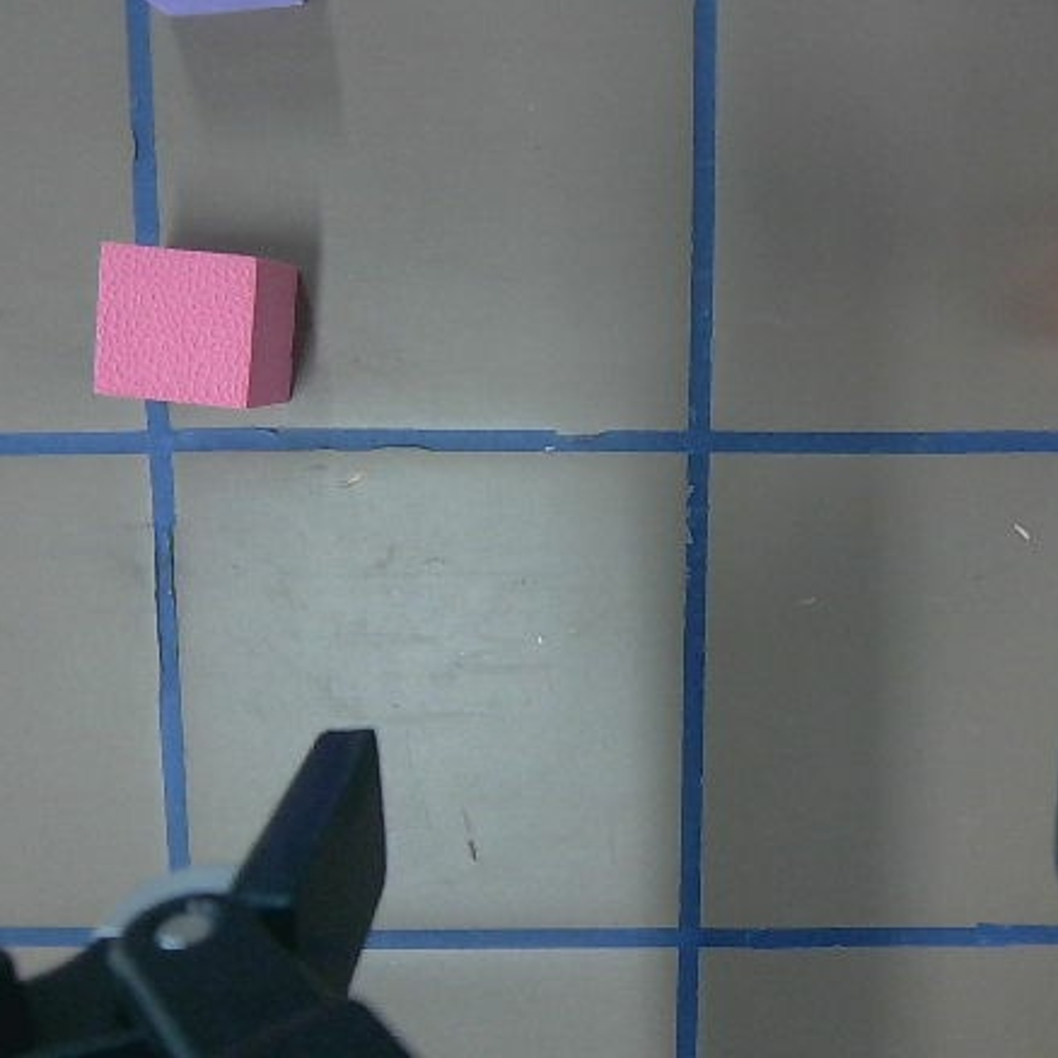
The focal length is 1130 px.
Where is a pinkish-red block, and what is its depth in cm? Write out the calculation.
Position in the image: (196, 327)
Edge pixels: (97, 318), (294, 336)
Span in the image = sqrt((294 - 97)**2 + (336 - 318)**2) = 198 px
Physical span ~ 7.8 cm
Distance = focal length * physical span / span in the image = 1130 * 7.8 / 198 = 44.5 cm
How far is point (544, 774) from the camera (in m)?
0.527
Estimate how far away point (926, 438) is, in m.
0.509
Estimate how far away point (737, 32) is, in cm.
48.3
